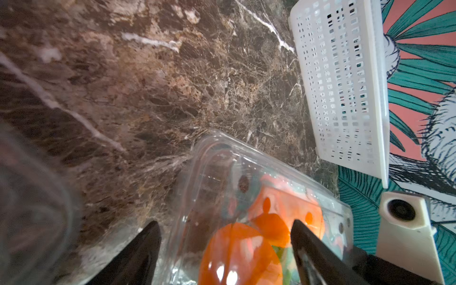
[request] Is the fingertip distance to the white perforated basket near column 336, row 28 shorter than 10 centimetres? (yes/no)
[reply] No.
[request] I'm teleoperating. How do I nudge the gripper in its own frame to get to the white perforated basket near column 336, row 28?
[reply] 15.6 centimetres to the right / 11.6 centimetres up / 20.0 centimetres forward.
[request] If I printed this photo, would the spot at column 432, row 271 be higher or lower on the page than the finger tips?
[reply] Lower.
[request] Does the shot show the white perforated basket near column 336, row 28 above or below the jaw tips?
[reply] Above.
